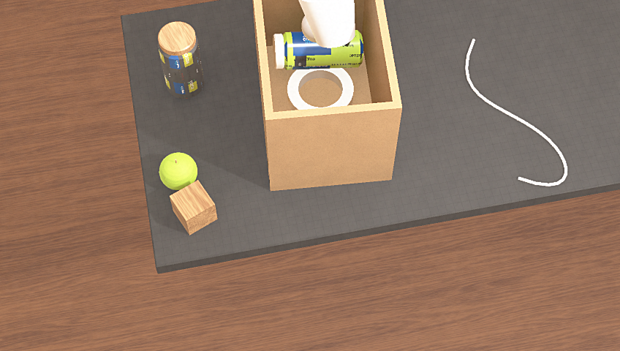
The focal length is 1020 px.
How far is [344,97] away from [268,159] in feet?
0.719

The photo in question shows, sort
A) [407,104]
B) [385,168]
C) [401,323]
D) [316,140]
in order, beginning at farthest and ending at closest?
1. [401,323]
2. [407,104]
3. [385,168]
4. [316,140]

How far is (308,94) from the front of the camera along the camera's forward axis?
5.773 feet

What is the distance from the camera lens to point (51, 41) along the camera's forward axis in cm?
292.1

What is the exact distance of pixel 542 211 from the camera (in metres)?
2.662

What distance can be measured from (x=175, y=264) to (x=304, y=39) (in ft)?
1.411

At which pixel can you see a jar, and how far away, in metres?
(313, 54), 1.704 metres

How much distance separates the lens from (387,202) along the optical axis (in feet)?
5.457

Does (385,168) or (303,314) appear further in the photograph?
(303,314)

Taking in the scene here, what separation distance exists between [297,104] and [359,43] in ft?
0.477

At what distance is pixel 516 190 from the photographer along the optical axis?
65.90 inches

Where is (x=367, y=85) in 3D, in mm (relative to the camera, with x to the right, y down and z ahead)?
(99, -156, 1769)

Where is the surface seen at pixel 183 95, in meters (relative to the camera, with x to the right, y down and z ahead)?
(-0.216, -0.136, 1.742)

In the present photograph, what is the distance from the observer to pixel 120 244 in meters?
2.614

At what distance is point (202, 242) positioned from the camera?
5.341 ft

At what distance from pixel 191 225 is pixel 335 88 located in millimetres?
359

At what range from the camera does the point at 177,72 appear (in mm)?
1681
